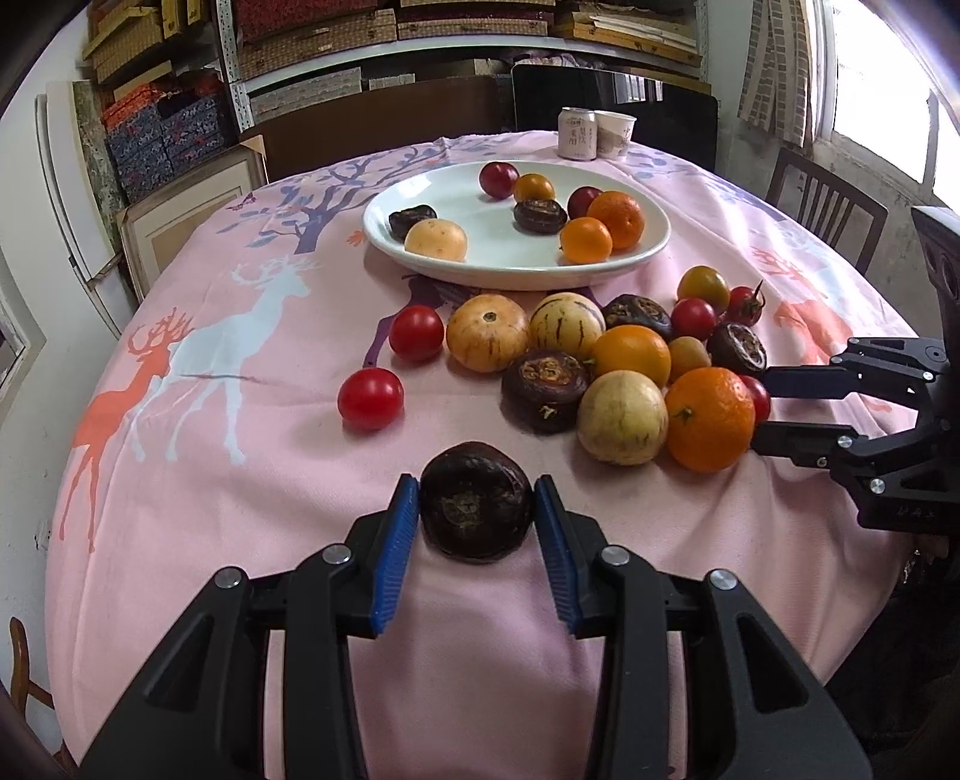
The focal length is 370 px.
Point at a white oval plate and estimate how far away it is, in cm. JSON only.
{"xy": [501, 242], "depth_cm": 27.7}
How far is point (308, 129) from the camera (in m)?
0.892
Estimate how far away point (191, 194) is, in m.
0.833
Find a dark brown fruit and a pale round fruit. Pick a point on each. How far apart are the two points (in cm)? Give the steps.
Dark brown fruit: at (474, 494), depth ≈ 11.5 cm
Pale round fruit: at (441, 239), depth ≈ 22.3 cm
Offset across the image ≈ 13.4 cm
Depth offset = 22.3 - 11.5 = 10.8 cm
Distance = sqrt(offset across the image^2 + depth offset^2) = sqrt(13.4^2 + 10.8^2) = 17.2 cm
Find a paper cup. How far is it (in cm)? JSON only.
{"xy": [615, 128], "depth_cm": 45.2}
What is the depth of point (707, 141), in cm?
108.8
